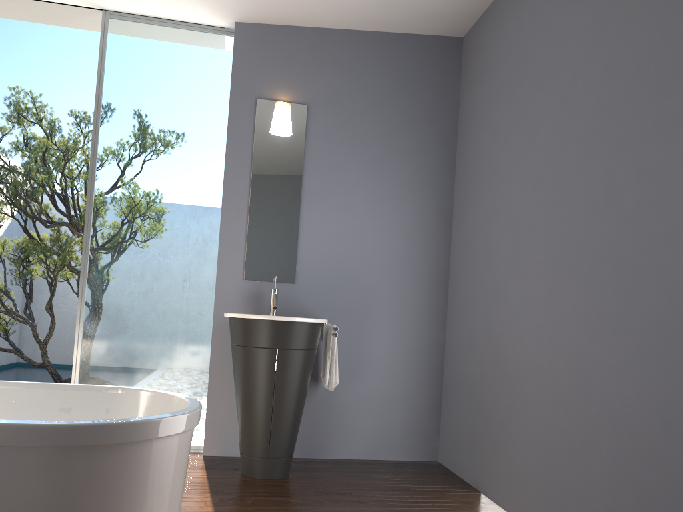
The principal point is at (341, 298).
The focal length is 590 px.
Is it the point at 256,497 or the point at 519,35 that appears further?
the point at 519,35

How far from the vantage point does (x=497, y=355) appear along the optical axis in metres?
3.46

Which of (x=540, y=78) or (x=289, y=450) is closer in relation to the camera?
(x=540, y=78)

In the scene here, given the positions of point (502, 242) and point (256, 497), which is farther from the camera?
point (502, 242)

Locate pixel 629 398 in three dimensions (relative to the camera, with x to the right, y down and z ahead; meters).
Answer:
(1.12, 0.39, 2.29)

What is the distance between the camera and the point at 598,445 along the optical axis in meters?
2.46

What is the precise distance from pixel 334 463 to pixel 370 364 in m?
0.73

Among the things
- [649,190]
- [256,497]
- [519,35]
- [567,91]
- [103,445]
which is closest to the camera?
[103,445]

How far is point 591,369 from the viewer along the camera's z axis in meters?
2.54

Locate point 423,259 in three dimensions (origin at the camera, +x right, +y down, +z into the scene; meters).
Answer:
(0.60, -0.29, 4.30)

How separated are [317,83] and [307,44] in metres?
0.28

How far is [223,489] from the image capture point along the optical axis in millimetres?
3261

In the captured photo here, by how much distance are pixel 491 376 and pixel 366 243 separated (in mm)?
1330

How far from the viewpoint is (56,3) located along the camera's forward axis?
401 centimetres

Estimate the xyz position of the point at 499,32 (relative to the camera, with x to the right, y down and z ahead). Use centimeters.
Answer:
(101, -170, 375)

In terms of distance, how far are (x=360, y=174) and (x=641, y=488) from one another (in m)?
2.78

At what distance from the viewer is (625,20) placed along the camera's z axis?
8.15 ft

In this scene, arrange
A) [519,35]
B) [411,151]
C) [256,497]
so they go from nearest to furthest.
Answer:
[256,497] → [519,35] → [411,151]

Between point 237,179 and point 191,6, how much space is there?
117cm

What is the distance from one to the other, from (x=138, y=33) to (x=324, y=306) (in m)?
2.30

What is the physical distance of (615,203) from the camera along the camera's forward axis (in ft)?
8.08

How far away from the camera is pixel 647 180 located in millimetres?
2279

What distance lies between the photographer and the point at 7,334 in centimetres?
680
